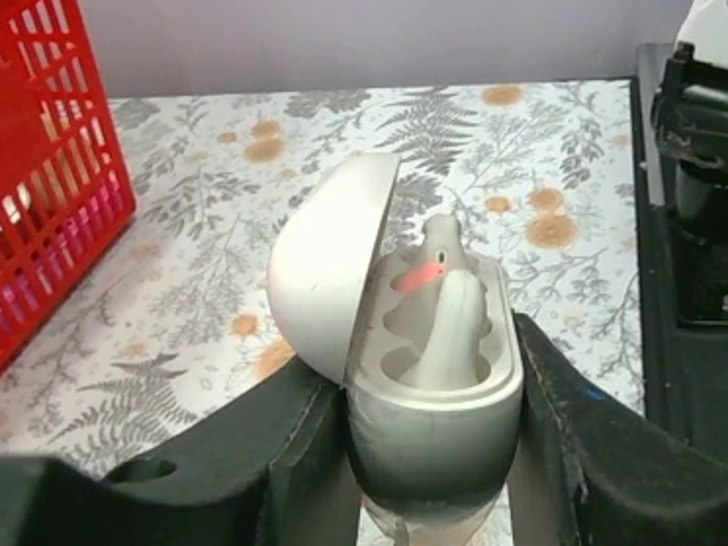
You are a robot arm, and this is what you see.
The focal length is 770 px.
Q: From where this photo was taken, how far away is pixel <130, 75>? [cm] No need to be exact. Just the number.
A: 92
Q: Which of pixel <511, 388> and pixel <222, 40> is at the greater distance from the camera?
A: pixel <222, 40>
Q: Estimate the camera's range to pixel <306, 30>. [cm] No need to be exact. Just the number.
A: 83
